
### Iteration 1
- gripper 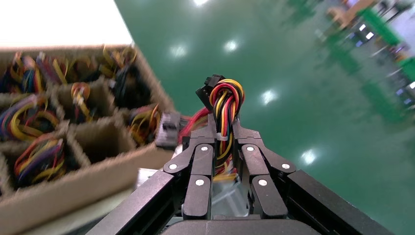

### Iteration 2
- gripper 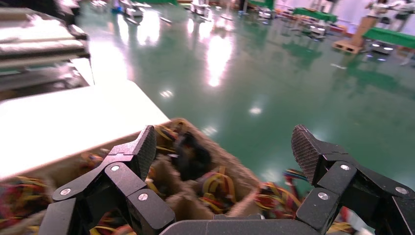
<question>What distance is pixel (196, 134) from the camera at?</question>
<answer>about 47 centimetres</answer>
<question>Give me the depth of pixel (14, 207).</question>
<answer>about 32 centimetres</answer>
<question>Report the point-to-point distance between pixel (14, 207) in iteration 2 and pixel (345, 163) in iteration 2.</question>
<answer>about 43 centimetres</answer>
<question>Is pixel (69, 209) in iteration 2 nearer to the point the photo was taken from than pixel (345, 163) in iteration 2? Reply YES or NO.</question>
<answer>YES</answer>
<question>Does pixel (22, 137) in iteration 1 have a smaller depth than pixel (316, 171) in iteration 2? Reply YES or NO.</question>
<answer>NO</answer>
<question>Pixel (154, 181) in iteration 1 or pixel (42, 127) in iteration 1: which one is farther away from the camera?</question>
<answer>pixel (42, 127) in iteration 1</answer>
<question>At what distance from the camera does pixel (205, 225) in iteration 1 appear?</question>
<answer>about 6 centimetres</answer>
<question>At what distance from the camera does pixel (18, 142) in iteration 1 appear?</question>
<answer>about 33 centimetres</answer>
